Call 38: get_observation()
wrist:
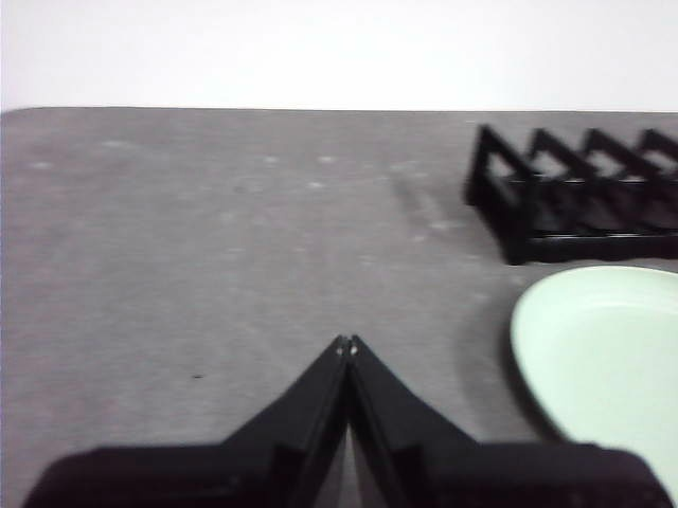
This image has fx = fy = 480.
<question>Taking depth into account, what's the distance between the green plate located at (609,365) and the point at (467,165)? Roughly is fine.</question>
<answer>317 mm.</answer>
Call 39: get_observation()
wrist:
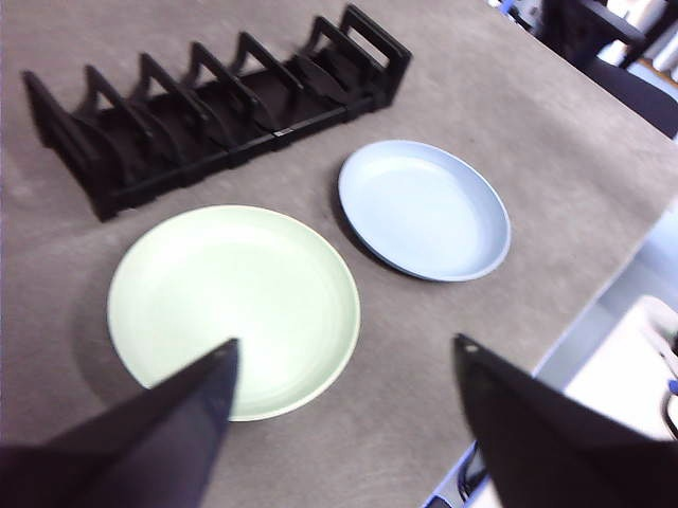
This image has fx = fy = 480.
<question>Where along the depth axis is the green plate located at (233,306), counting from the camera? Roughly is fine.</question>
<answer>416 mm.</answer>
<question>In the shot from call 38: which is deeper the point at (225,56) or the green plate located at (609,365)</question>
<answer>The point at (225,56).</answer>
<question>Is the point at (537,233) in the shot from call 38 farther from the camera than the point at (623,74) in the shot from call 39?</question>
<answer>No.</answer>
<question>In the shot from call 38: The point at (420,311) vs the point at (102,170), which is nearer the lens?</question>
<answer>The point at (420,311).</answer>
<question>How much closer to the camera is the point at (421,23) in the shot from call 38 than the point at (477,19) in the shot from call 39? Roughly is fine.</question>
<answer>215 mm.</answer>
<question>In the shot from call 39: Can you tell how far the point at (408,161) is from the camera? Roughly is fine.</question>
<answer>584 mm.</answer>
